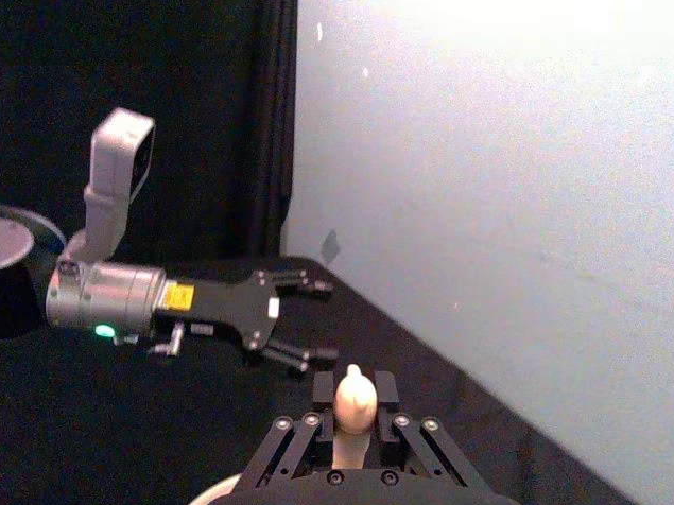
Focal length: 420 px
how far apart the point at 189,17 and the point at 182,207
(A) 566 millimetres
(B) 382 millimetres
B

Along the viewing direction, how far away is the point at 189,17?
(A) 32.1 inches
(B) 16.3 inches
A

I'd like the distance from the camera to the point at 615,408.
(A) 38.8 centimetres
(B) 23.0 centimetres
A

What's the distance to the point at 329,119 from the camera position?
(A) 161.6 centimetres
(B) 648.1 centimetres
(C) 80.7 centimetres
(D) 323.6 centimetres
C

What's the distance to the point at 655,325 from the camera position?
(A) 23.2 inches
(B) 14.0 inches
B

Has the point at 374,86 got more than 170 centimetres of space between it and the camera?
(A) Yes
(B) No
B

